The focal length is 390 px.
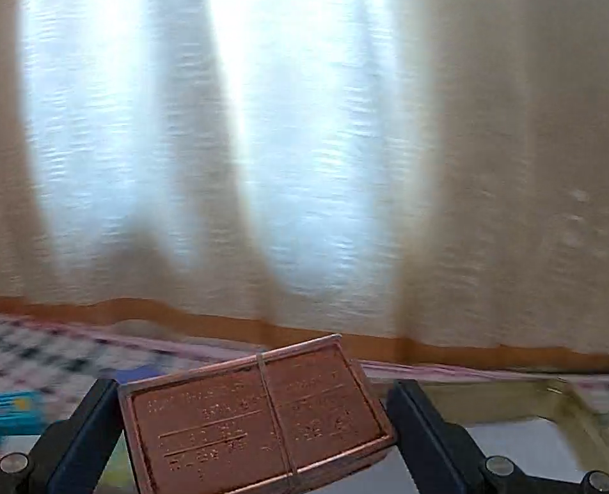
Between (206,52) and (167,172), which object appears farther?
(167,172)

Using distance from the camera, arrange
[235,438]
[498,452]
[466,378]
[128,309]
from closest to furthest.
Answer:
[235,438] < [498,452] < [466,378] < [128,309]

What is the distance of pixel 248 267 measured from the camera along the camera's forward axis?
0.393m

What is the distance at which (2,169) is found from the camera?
0.387 m

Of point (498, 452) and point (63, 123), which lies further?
point (63, 123)

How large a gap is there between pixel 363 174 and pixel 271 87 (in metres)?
0.112

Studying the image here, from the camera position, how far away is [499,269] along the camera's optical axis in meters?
0.344

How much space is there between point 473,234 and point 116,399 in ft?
1.073

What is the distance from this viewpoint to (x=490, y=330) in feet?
1.195

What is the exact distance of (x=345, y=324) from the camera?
0.389 m

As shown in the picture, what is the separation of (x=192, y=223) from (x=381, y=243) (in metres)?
0.184

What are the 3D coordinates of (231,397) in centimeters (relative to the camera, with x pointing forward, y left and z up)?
(10.1, 1.9, -4.1)

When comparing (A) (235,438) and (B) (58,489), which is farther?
(A) (235,438)

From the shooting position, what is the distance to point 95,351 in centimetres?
39.4

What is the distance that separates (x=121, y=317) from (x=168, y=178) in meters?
0.210

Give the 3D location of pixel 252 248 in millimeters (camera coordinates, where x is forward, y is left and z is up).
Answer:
(389, 52, -2)

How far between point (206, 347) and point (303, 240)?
0.162 m

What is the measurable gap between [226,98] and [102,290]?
28.8 centimetres

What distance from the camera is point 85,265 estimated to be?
43.0 centimetres

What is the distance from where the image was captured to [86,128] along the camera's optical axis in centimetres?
39.0

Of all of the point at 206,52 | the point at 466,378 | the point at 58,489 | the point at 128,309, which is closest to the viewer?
the point at 58,489

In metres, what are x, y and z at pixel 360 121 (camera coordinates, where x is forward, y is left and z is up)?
(0.319, -0.049, 0.106)

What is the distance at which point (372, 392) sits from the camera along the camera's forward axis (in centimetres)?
11.0
